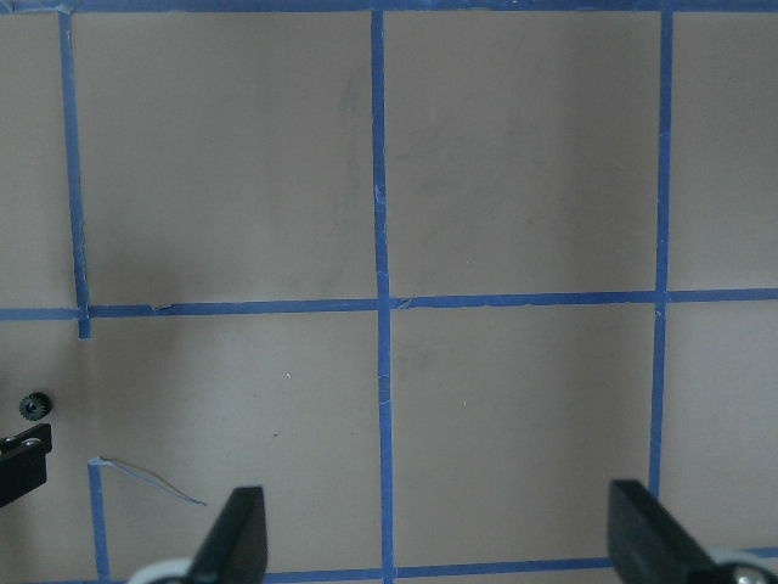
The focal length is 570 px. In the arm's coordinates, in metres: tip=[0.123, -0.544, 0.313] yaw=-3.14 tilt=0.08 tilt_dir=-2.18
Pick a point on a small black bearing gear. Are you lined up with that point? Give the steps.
Small black bearing gear: at (37, 404)
Going straight down, the gripper lands at: (389, 345)
Offset right in the picture: about -0.289 m
Offset up in the picture: about -0.042 m
Picture right, in the arm's axes = (cos(yaw), sin(yaw)) = (cos(-3.14), sin(-3.14)) = (-1.000, -0.002)
Picture up, in the arm's axes = (-sin(yaw), cos(yaw)) = (0.002, -1.000)
Move = offset right * picture right + offset up * picture up = -0.289 * (-1.000, -0.002) + (-0.042) * (0.002, -1.000) = (0.289, 0.043) m
New position = tip + move = (0.123, -0.544) + (0.289, 0.043) = (0.412, -0.501) m
Length of the move = sqrt(0.289^2 + 0.043^2) = 0.292 m
Lined up (within 0.02 m)? 0.292 >= 0.02, so no
